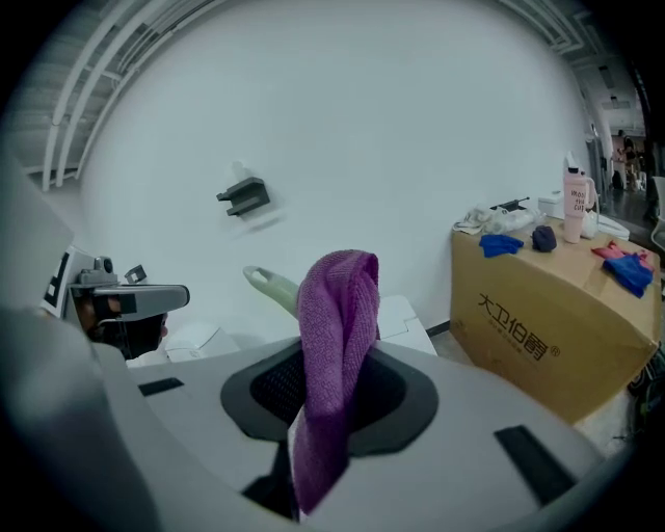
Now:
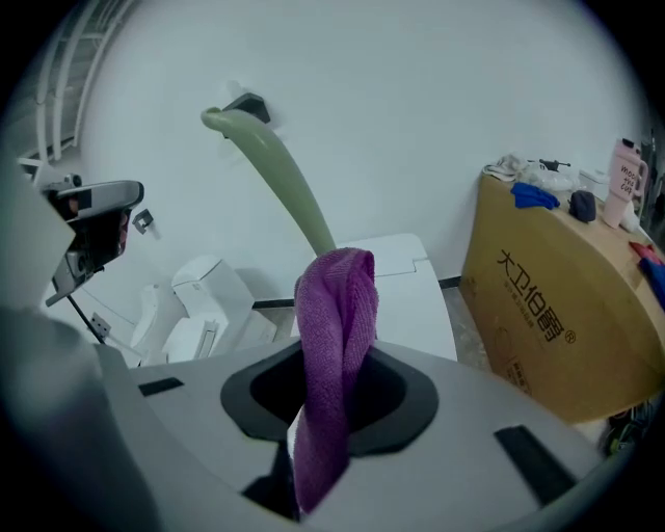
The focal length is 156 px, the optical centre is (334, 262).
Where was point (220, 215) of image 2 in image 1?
[219, 283]
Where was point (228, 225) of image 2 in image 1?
[225, 293]
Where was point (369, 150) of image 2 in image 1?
[356, 228]
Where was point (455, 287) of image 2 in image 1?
[447, 331]
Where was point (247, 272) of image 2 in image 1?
[243, 338]
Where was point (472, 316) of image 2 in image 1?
[467, 355]
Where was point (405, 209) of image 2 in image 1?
[391, 273]
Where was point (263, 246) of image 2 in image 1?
[260, 314]
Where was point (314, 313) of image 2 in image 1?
on the gripper
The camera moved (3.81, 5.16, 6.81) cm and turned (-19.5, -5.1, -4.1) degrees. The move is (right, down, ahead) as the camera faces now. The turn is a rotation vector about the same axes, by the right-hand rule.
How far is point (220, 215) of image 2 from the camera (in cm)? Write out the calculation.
Same point in image 1: (219, 283)
Lens distortion: too large to triangulate
Depth ≈ 64.2 cm
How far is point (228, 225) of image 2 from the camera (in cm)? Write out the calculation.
Same point in image 1: (225, 293)
Lens distortion: too large to triangulate
Depth ≈ 67.6 cm
